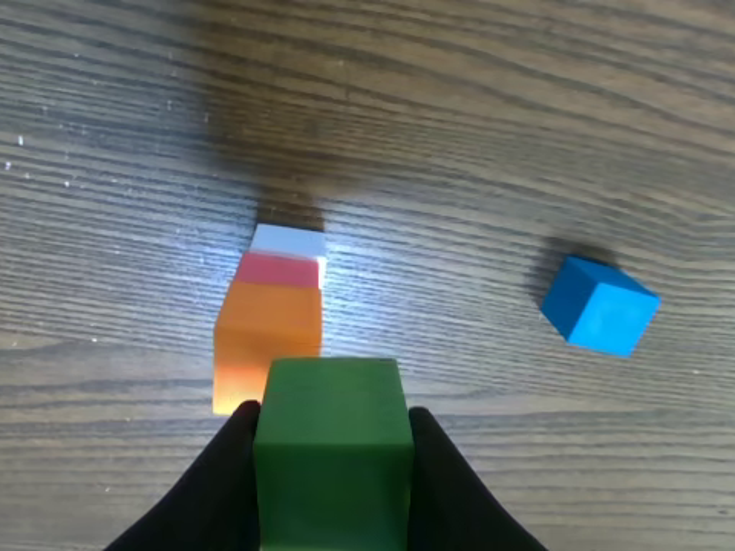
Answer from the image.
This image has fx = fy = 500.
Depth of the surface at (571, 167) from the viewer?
19.0cm
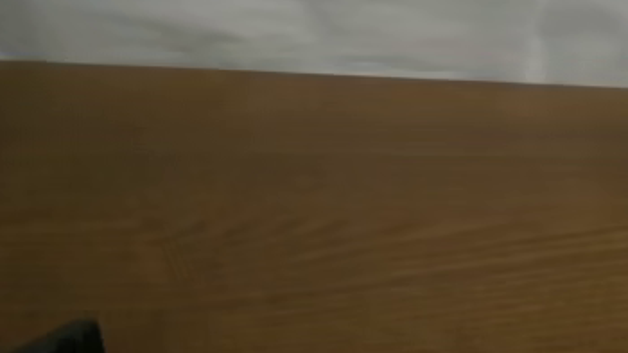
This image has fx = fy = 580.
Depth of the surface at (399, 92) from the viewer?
60.1cm
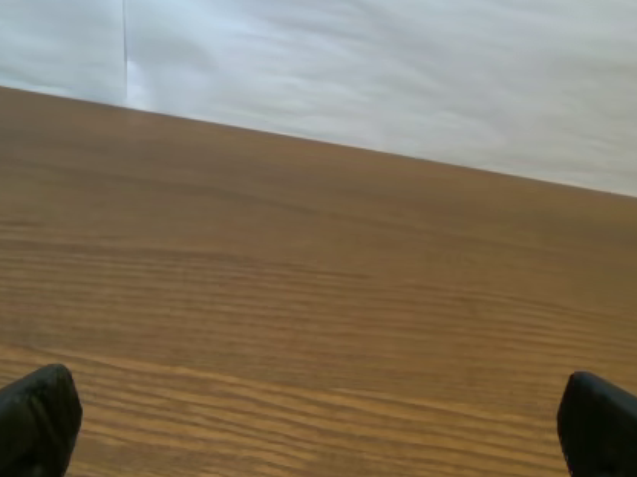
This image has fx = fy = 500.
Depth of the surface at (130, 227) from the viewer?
41.0cm
